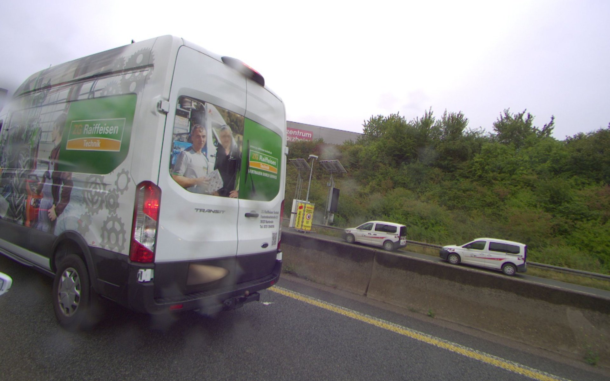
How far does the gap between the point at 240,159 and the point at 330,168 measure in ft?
87.7

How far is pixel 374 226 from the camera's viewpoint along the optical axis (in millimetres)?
21188

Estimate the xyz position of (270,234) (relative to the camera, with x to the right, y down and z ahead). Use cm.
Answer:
(-40, 38, 352)

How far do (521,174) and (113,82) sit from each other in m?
32.5

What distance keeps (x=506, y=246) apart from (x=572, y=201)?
10995 mm

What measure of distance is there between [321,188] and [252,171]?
98.4 ft

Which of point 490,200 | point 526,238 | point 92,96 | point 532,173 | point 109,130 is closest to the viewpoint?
point 109,130

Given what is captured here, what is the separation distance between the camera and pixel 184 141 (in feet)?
8.46

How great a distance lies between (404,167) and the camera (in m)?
34.7

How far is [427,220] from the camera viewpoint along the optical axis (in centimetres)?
2626

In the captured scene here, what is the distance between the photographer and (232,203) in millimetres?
2981

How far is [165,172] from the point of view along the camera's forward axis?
2.46m

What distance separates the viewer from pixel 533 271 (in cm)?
1873

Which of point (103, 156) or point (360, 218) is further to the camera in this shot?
point (360, 218)

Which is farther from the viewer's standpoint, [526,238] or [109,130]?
[526,238]

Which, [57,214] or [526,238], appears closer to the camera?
[57,214]

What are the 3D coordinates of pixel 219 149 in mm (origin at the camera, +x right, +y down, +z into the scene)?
(-785, -430, 2844)

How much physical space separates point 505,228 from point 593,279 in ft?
20.9

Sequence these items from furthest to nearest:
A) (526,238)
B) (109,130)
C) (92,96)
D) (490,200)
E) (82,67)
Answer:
(490,200) → (526,238) → (82,67) → (92,96) → (109,130)

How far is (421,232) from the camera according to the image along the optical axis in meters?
24.7

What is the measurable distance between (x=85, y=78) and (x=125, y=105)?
919 mm

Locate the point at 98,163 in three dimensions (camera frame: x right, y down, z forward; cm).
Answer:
(-188, -31, 283)

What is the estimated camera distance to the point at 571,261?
19.3m
